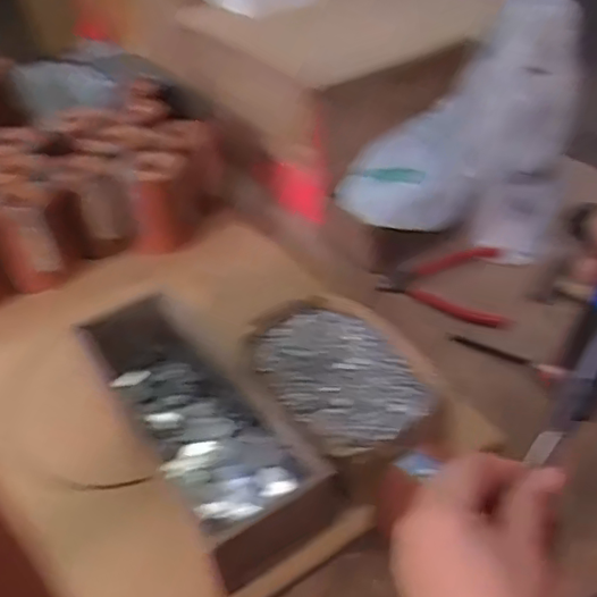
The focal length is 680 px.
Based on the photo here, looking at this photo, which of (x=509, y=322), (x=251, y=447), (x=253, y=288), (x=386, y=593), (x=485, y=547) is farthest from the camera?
(x=253, y=288)

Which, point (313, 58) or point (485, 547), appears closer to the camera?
point (485, 547)

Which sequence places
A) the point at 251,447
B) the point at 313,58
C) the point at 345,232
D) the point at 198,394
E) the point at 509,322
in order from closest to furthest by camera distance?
the point at 251,447
the point at 198,394
the point at 509,322
the point at 345,232
the point at 313,58

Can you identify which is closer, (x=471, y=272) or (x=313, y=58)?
(x=471, y=272)

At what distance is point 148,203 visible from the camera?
0.782 metres

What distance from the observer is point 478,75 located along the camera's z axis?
0.663 metres

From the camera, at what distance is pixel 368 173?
72.4 cm

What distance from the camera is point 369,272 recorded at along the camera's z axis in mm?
752

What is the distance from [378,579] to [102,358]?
12.06 inches

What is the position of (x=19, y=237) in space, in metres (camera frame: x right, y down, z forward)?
(-0.293, -0.064, 0.725)

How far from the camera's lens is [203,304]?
0.730 meters

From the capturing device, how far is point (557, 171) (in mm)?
701

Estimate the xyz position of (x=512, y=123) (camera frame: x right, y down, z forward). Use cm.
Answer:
(20.7, -17.0, 65.9)

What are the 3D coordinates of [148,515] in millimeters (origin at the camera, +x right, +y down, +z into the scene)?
(-119, 172, 542)

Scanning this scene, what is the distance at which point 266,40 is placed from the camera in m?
0.919

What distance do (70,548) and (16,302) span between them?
315mm

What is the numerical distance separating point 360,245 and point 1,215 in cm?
38.2

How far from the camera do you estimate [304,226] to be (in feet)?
2.763

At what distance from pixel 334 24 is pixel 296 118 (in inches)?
8.60

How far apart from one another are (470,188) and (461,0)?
1.053 ft

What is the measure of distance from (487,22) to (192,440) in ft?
2.274

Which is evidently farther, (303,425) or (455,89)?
(455,89)

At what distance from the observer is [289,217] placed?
0.858 meters
